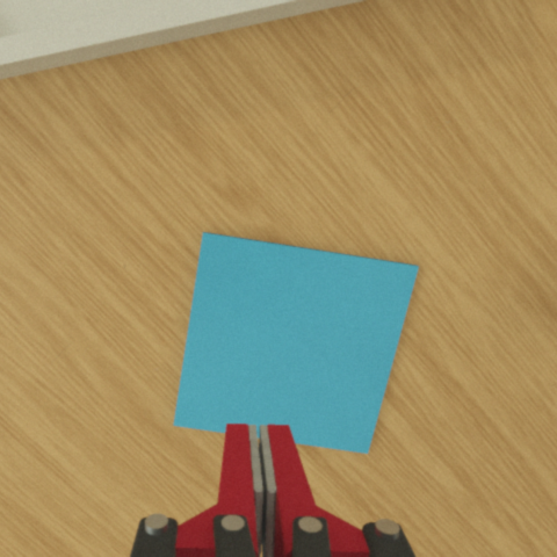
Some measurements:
### pointing at the tile @ (291, 340): required horizontal and vertical move
[mm] No need to be exact.
20 mm to the right, 4 mm up

### Which way must you shift to be aligned with the spot at pixel (345, 15): left or right?
right

### Left/right offset of the spot at pixel (533, 320) with respect to the end effector in mm? No need to be exact.
125 mm to the right

### Going 110 mm along the direction the fingers point: short of the tile @ (291, 340) still?
no

### how much further forward from the gripper tips to the spot at pixel (345, 15)
[mm] No need to be exact.
84 mm

